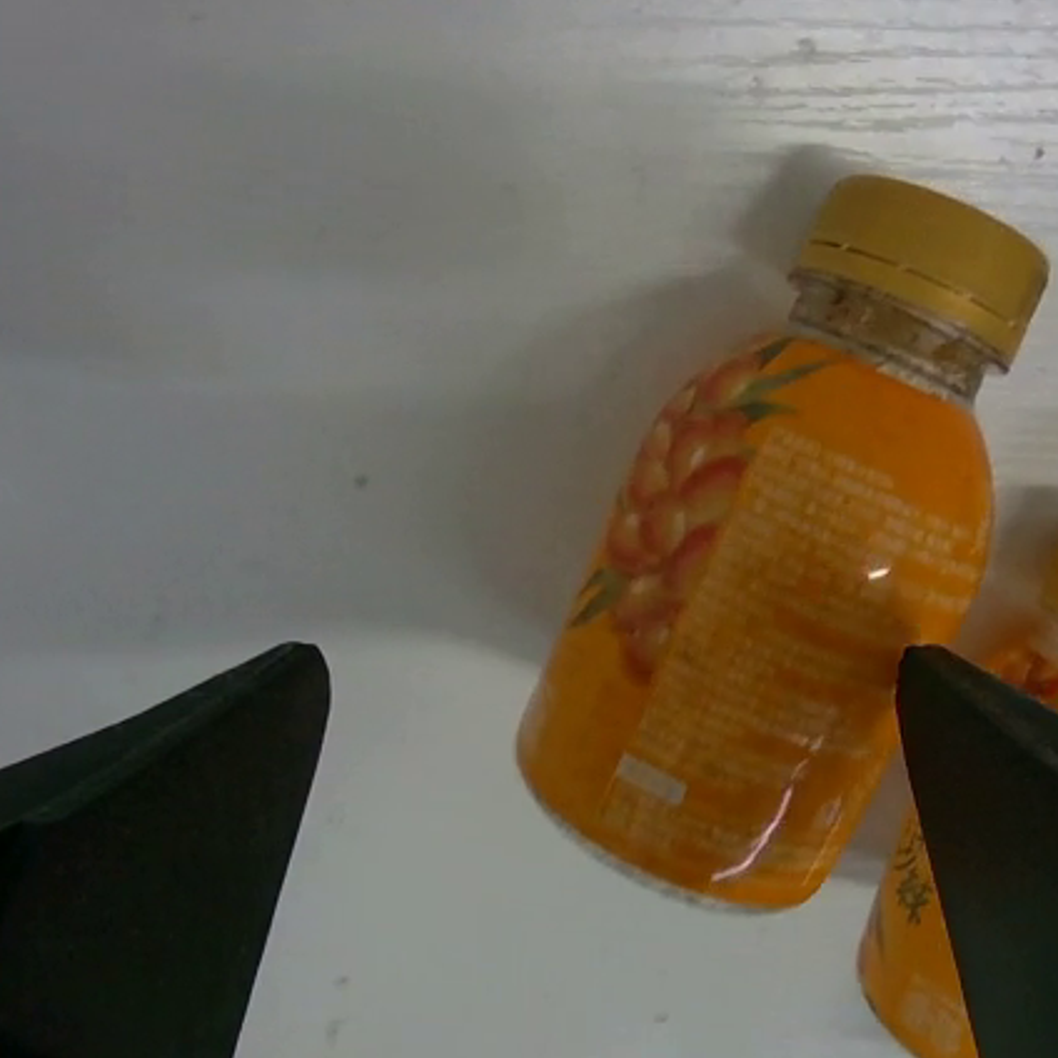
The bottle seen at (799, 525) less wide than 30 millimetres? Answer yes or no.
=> No
